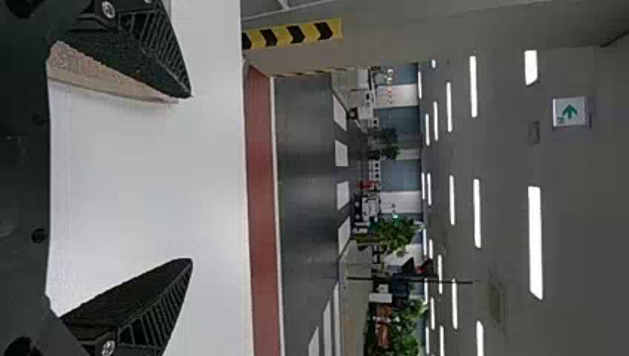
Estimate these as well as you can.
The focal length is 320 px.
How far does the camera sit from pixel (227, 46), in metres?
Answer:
0.53
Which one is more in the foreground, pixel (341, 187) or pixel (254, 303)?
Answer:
pixel (254, 303)
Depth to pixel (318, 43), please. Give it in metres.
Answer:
2.23
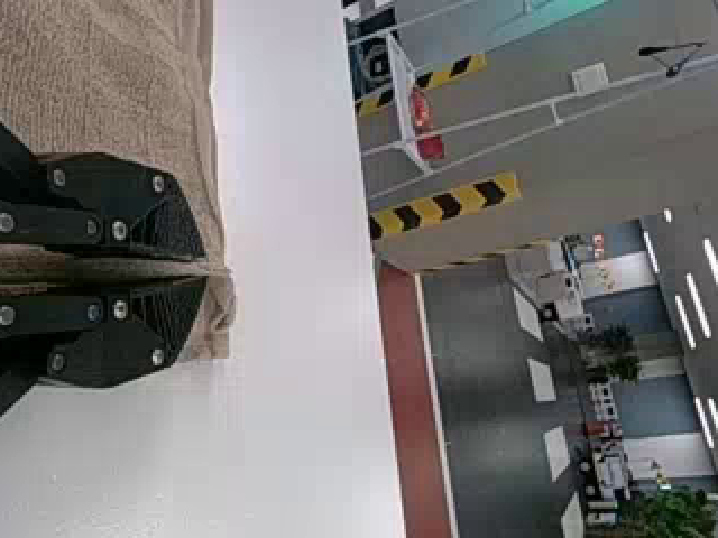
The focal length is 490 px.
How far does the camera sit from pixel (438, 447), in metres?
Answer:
2.69
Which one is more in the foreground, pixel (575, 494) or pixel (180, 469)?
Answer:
pixel (180, 469)
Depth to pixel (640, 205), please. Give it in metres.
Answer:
2.26
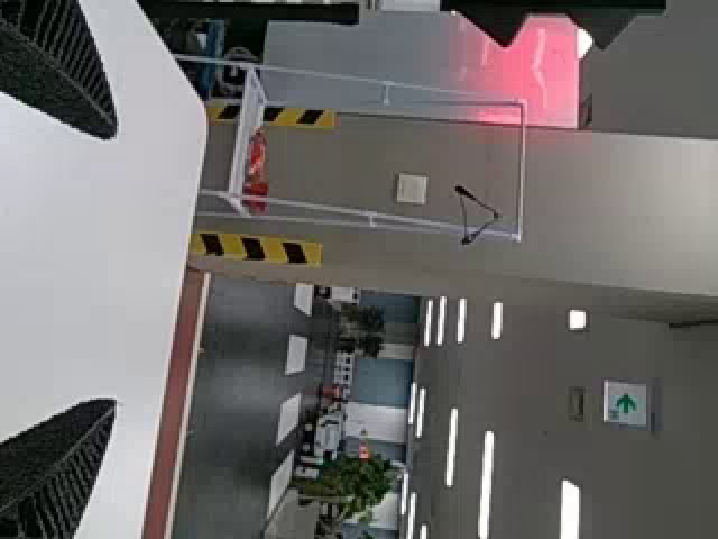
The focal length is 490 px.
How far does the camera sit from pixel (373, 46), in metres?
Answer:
2.29
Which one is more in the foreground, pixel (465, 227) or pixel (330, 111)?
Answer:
pixel (465, 227)
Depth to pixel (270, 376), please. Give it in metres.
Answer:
5.44
